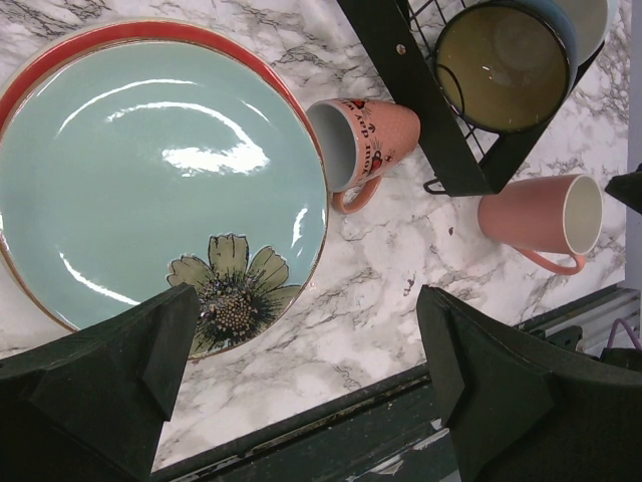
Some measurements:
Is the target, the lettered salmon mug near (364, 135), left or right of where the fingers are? right
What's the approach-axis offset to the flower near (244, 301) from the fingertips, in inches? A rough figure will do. 3
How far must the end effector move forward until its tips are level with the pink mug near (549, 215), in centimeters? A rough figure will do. 19
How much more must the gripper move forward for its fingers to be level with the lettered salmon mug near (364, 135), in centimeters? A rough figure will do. 16
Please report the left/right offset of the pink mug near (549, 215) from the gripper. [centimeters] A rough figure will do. right by 23
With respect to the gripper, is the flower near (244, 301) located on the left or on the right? left
